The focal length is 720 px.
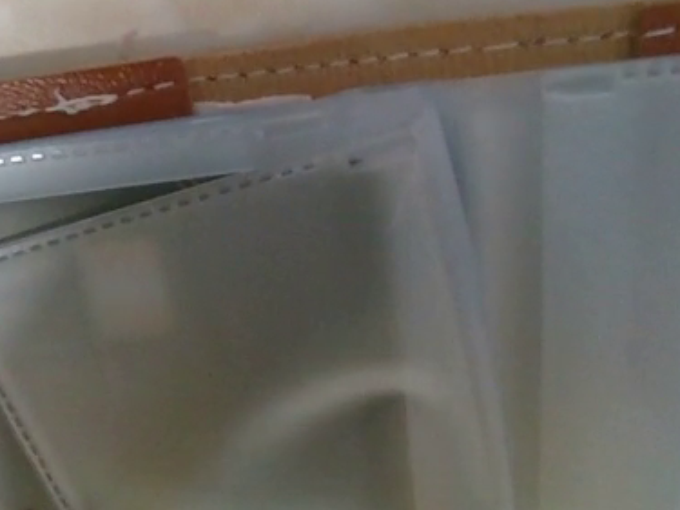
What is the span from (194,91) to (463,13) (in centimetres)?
2.9

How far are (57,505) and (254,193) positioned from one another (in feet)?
0.161

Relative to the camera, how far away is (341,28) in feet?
0.247

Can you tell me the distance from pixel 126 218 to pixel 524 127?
4.5 centimetres

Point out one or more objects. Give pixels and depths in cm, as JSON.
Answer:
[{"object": "credit cards", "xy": [243, 409], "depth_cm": 8.5}]

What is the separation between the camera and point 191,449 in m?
0.086

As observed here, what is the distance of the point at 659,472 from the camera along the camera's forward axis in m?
0.097

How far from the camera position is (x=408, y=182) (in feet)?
0.257

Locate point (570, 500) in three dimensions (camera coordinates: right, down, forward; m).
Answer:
(0.031, 0.033, 0.097)

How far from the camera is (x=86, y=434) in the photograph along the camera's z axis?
8.5cm

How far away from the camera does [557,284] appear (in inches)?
3.38

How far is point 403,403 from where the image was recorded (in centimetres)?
8.6

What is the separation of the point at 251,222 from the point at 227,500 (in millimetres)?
36

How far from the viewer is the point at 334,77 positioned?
0.076 metres

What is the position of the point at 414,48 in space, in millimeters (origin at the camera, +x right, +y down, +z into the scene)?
(8, -21, 76)
